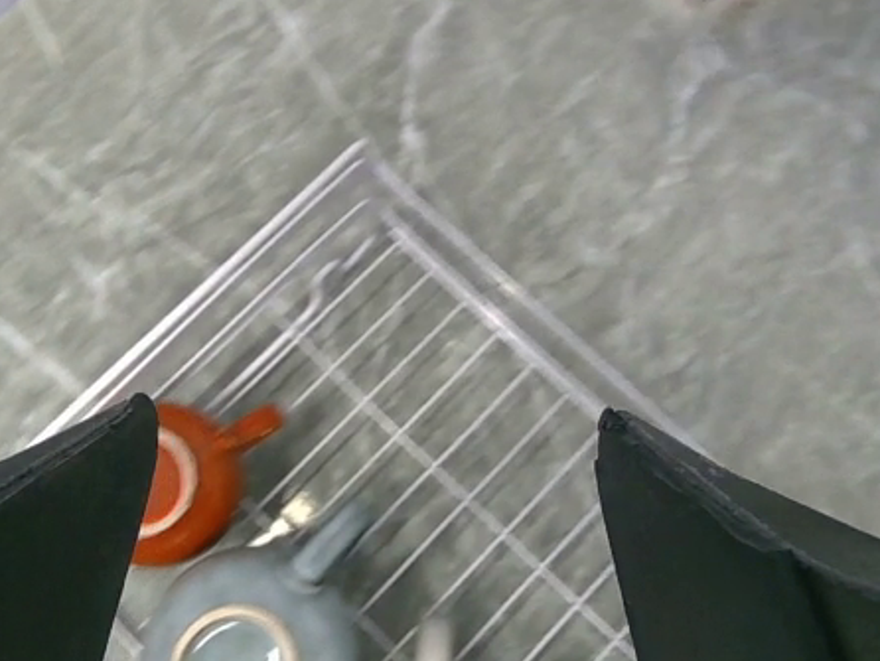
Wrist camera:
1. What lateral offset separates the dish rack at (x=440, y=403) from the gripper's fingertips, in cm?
right: 2.5
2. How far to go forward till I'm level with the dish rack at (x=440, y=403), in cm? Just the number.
18.7
